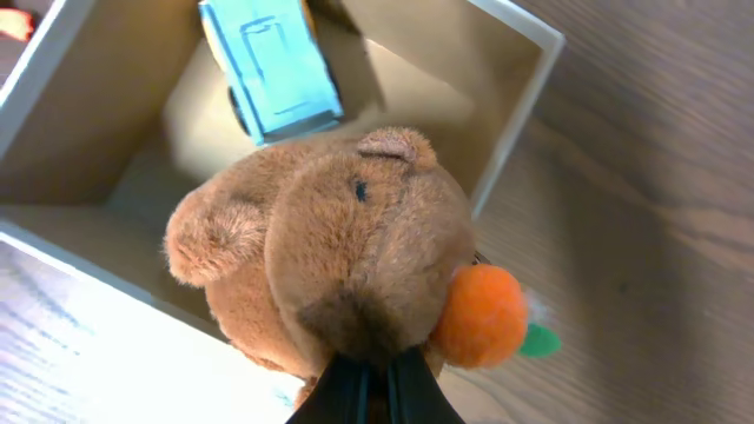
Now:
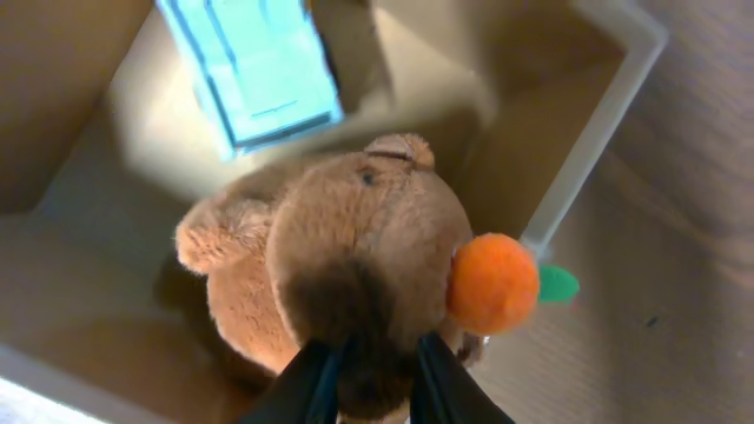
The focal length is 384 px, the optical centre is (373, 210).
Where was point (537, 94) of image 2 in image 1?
[494, 92]
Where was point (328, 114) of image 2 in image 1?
[331, 111]
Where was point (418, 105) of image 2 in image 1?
[404, 110]
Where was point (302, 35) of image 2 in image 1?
[310, 55]
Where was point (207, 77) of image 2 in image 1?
[244, 87]
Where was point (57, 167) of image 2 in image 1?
[123, 170]
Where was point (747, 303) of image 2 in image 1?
[706, 267]
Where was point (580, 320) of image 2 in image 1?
[557, 286]
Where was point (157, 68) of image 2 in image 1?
[199, 91]
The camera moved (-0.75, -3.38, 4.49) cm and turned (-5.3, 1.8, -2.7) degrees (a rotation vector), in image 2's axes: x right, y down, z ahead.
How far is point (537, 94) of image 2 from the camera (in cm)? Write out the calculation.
Match in image 1: (494, 92)
Lens distortion: small
Corrected for the turn = (494, 92) rotated by (5.3, -1.8, 2.7) degrees = (491, 59)
Parallax in x = 491 - 537 = -46 px
Pixels from centre = 491 - 373 = 118 px
Depth = (focal length * move right - pixels from centre * move ahead) / parallax = (384 * (-0.75) - 118 * 4.49) / (-46) = (-288 - 529.82) / (-46) = -817.82 / (-46) = 17.8 cm
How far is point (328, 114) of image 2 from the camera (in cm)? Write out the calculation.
Match in image 1: (331, 111)
Lens distortion: small
Corrected for the turn = (331, 111) rotated by (5.3, -1.8, 2.7) degrees = (323, 69)
Parallax in y = 69 - 114 = -45 px
Pixels from centre = 69 - 210 = -141 px
Depth = (focal length * move down - pixels from centre * move ahead) / parallax = (384 * (-3.38) - (-141) * 4.49) / (-45) = (-1297.92 - (-633.09)) / (-45) = -664.83 / (-45) = 14.8 cm
